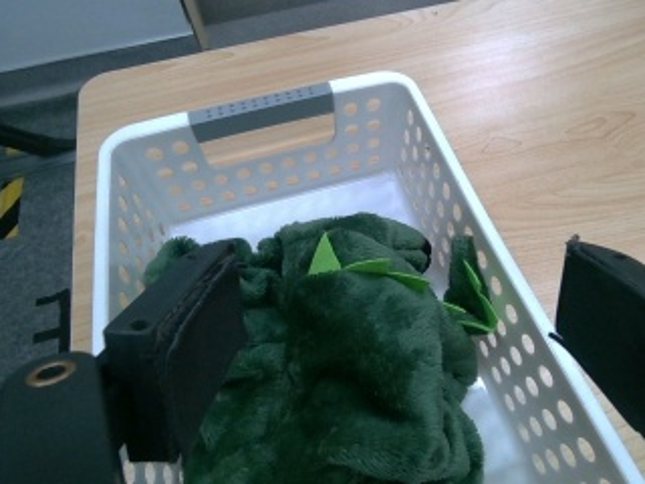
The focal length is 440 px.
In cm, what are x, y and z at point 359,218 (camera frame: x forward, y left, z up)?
(20.9, -1.8, 1.1)

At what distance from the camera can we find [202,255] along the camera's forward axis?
92 mm

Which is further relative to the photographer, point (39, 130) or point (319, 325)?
point (39, 130)

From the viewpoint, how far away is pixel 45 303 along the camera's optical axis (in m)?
0.962

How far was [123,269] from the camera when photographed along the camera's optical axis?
0.210 metres

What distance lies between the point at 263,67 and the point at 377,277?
0.271 metres

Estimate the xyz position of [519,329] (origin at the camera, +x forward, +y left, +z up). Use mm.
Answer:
(179, -83, -37)

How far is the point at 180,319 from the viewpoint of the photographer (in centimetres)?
7.3

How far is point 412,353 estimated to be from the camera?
14.8 cm

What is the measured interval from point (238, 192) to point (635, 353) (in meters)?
0.245

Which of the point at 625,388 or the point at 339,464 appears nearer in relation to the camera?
the point at 625,388

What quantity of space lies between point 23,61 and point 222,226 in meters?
1.319

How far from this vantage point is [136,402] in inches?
2.64

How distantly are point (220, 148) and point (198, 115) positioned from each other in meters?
0.071

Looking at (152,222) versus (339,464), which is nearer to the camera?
(339,464)

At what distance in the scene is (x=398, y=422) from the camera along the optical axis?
137mm

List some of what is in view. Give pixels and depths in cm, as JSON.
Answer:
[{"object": "white plastic basket", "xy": [130, 182], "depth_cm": 24.6}, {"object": "dark green plush cloth", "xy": [351, 372], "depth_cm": 15.0}]

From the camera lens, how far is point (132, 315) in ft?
0.230
